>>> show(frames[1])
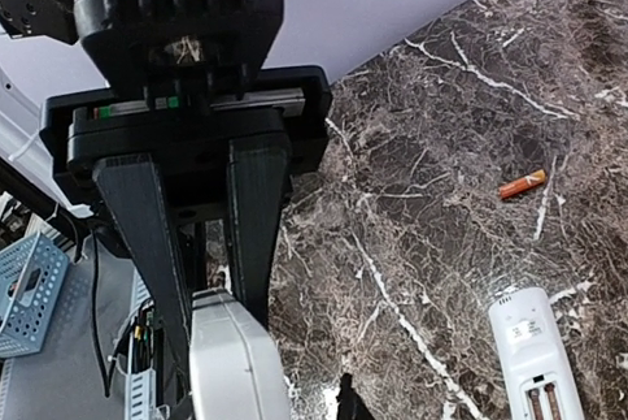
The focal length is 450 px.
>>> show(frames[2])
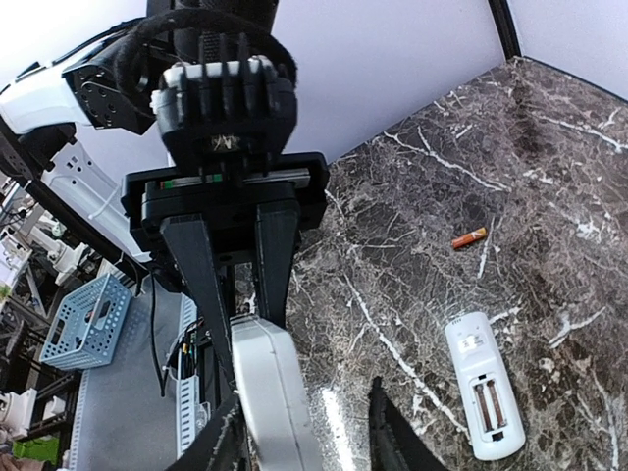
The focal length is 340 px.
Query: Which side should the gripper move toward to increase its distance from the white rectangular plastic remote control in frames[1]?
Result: left
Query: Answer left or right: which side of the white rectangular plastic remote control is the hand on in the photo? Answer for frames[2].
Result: left
